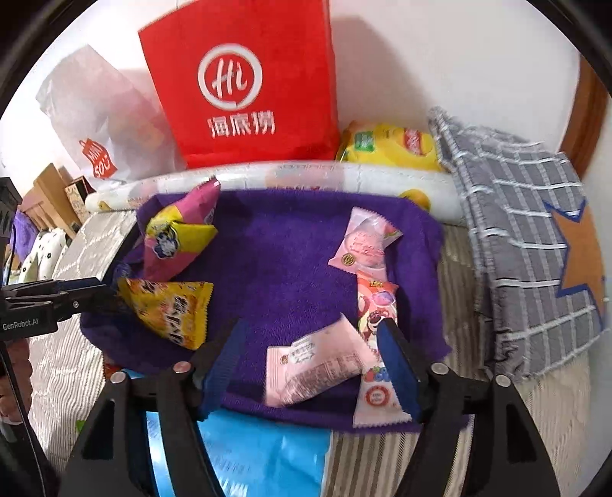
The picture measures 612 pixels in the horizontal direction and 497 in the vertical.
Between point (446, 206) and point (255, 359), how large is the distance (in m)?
0.237

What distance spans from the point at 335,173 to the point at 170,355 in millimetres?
241

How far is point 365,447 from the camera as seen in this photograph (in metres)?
0.130

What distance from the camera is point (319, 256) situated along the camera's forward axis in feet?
0.731

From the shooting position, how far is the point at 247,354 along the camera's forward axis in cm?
17.5

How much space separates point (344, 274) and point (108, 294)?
0.703 ft

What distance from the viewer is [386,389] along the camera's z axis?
0.116 meters

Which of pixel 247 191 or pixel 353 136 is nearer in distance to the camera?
pixel 247 191

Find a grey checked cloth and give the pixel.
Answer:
[528, 237]

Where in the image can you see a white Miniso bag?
(100, 126)

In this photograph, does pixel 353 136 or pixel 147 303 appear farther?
pixel 353 136

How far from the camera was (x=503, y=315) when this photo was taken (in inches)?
5.17

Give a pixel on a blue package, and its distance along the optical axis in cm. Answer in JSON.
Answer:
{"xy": [260, 455], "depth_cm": 8.8}

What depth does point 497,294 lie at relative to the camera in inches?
5.49

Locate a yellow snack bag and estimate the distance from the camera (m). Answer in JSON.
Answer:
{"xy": [172, 310], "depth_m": 0.168}

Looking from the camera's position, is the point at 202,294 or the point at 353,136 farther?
the point at 353,136

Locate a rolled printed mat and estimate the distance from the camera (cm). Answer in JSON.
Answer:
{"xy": [306, 176], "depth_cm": 23.7}

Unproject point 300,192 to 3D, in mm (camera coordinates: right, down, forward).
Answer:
(-11, -70, 237)

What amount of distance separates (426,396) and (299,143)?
0.884 ft

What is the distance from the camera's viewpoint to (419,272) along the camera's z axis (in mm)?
176

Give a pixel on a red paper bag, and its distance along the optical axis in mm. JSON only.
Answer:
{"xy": [245, 84], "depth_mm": 198}

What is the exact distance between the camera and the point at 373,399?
0.117 meters

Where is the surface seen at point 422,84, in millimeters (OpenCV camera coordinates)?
(165, -261, 248)
